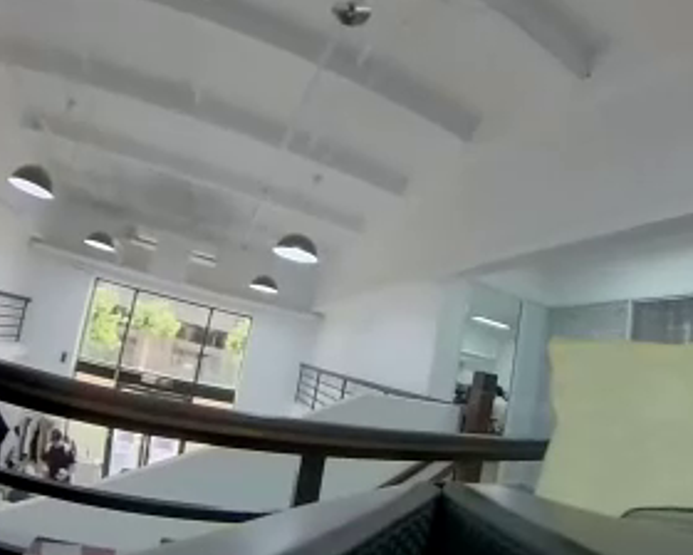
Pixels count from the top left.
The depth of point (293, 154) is 459 centimeters.
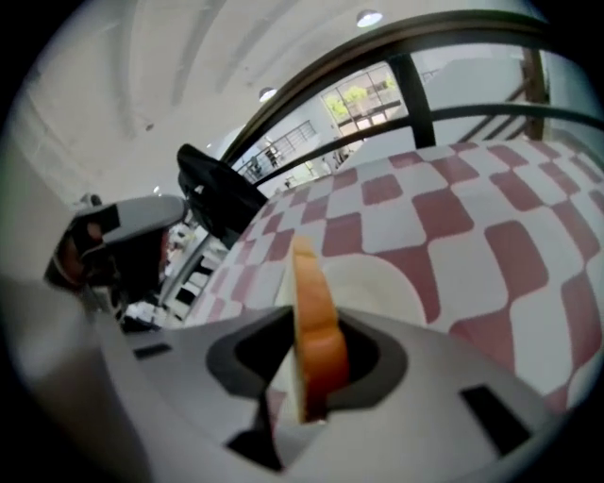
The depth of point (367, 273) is 15 centimeters.
